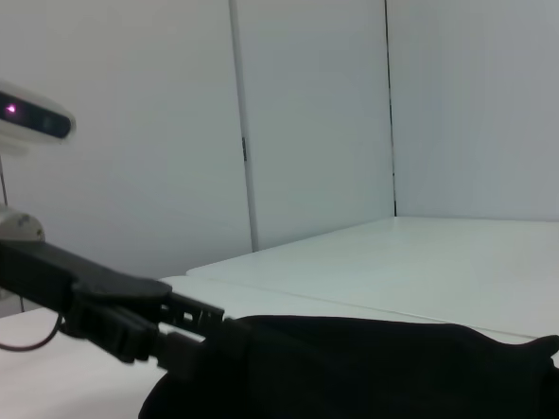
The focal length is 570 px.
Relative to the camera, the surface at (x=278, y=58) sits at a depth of 109 centimetres.
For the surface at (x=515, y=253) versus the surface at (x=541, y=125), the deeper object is the surface at (x=541, y=125).
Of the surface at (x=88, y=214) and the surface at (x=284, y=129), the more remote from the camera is the surface at (x=284, y=129).
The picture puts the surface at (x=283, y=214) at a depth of 113 centimetres.
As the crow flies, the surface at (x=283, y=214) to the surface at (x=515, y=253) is 45 centimetres.
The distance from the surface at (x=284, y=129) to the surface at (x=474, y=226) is 41 centimetres.
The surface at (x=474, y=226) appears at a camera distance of 110 centimetres.
